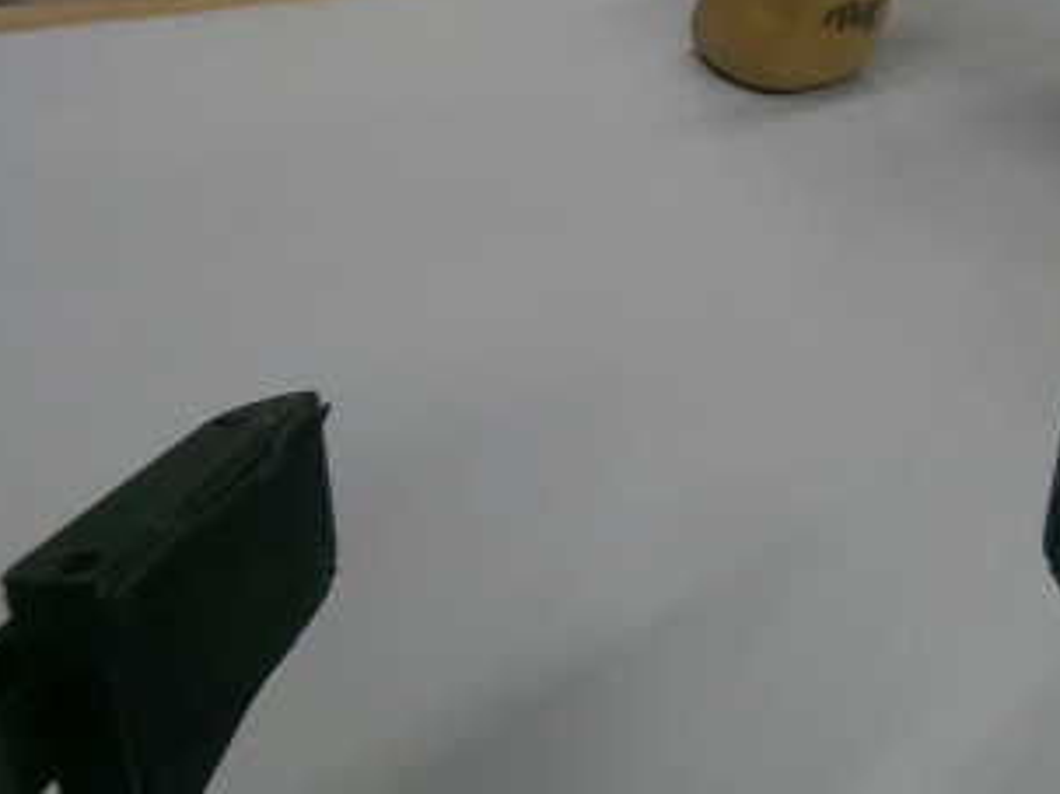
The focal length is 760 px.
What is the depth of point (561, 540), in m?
0.160
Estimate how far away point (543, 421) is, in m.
0.184
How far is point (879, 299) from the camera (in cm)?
23.1
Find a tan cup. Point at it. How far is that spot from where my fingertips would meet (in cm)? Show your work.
Where the fingertips would meet: pixel (674, 425), depth ~ 11.4 cm
Tan cup: pixel (792, 8), depth ~ 30.2 cm
Ahead = object depth - fingertip depth = 30.2 - 11.4 = 18.8 cm
Right of the fingertips ~ 6.3 cm
Down from the fingertips ~ -15.4 cm
Total distance = sqrt(ahead**2 + right**2 + down**2) = sqrt(18.8**2 + 6.3**2 + (-15.4)**2) = 25.1 cm
